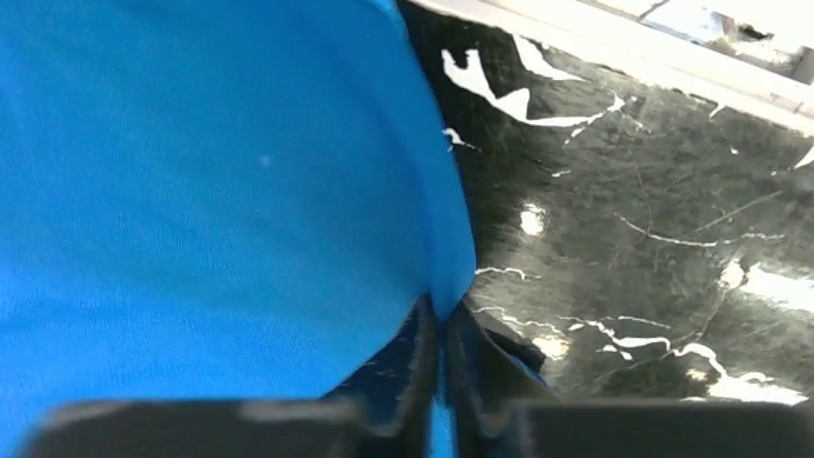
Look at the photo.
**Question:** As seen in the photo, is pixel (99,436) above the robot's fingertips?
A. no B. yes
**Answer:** A.

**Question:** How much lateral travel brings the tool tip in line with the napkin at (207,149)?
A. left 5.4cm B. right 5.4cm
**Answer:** A.

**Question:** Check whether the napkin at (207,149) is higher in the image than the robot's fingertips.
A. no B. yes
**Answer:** B.

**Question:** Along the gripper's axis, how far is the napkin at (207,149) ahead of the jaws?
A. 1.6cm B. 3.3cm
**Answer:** A.

